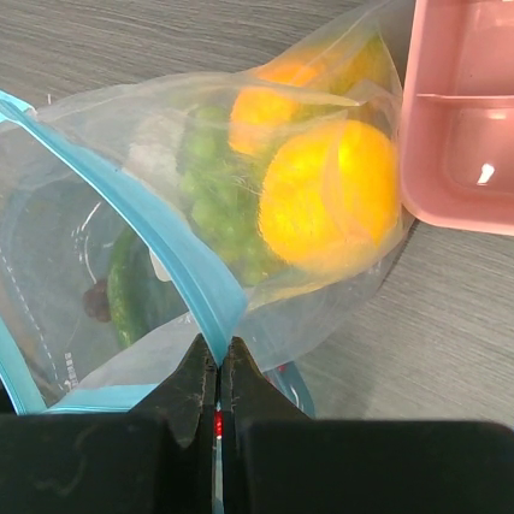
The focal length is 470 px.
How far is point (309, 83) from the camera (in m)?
0.282
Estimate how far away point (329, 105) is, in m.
0.276
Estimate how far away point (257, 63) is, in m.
0.361
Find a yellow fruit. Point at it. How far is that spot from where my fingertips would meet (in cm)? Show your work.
Where the fingertips would meet: at (221, 345), depth ≈ 14.9 cm
Yellow fruit: at (329, 207), depth ≈ 25.5 cm
Forward = object depth − fingertip depth = 25.5 − 14.9 = 10.6 cm
Right of the fingertips ≈ 5.6 cm
Down from the fingertips ≈ -6.2 cm
Total distance = √(forward² + right² + down²) = √(10.6² + 5.6² + (-6.2)²) = 13.5 cm
